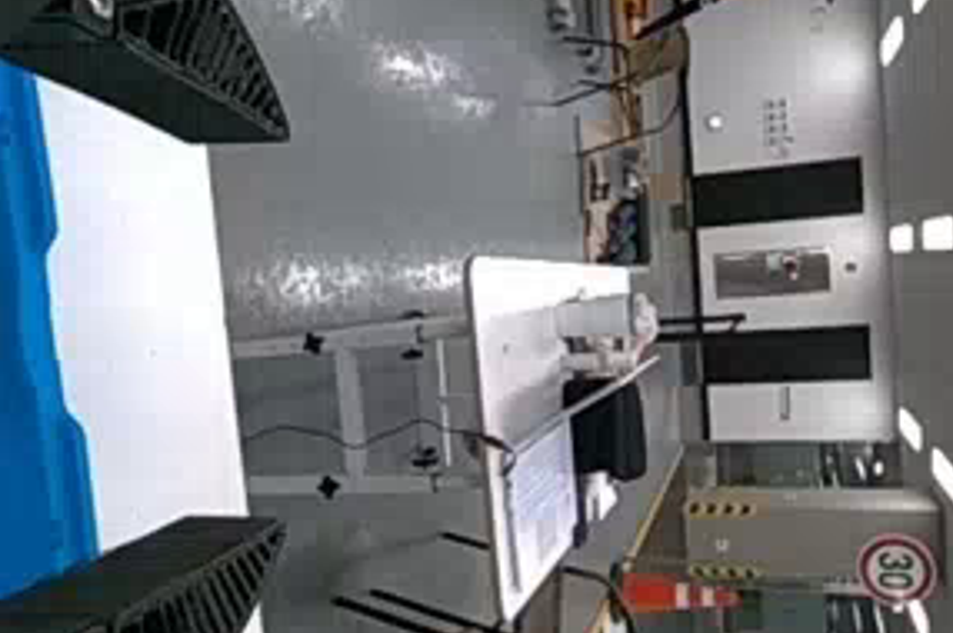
If the camera were centred on the round red-rimmed sign and should pan to centre the orange cone, which pan direction would be an error, right or left?
=> Right.
Would the orange cone have to shift right in the image to move horizontally toward the round red-rimmed sign?
=> Yes.
